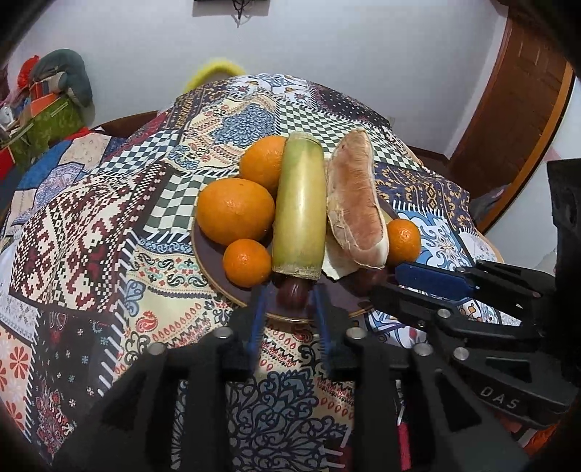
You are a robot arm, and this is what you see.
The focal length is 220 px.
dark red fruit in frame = Yes
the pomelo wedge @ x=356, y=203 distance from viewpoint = 0.146 m
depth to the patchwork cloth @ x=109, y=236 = 0.146 m
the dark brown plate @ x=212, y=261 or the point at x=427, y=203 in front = The dark brown plate @ x=212, y=261
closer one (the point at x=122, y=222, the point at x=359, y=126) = The point at x=122, y=222
